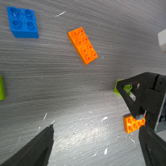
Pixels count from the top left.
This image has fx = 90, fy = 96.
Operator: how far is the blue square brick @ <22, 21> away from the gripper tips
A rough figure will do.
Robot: 7 in
